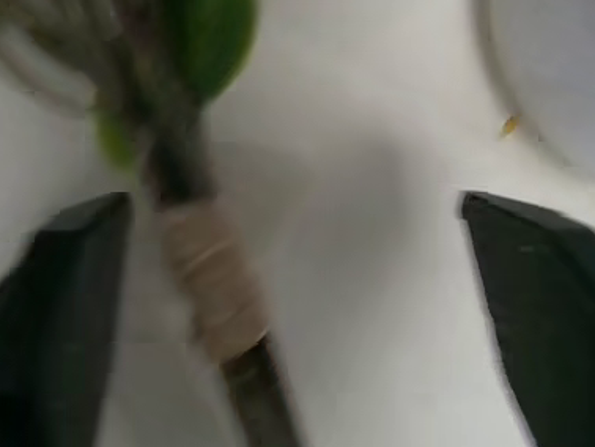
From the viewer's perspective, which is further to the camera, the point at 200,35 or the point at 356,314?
the point at 356,314

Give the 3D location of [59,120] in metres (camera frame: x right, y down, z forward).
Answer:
(-0.045, -0.020, 0.114)

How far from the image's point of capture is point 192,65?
0.325 ft

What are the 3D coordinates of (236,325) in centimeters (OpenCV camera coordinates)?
(-1.0, 1.6, 9.9)

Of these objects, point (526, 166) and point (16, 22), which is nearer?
point (16, 22)

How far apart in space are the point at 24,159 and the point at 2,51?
0.021 metres

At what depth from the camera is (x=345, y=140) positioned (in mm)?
133

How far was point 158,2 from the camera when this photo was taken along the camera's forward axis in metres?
0.096

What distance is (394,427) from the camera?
0.387ft

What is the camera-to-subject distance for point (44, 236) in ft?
0.261

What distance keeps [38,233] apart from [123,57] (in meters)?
0.032

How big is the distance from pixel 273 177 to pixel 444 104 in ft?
0.153

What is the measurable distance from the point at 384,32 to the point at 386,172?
32 millimetres

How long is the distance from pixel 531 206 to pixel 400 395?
45mm

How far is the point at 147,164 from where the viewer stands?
3.92 inches

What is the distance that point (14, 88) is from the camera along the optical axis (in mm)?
112

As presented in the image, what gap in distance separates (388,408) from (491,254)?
0.036 meters

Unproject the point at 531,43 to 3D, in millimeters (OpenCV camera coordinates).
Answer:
(47, -36, 127)

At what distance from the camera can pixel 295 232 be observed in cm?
12.5

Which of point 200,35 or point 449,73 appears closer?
point 200,35

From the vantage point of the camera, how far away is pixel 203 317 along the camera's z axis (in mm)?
98
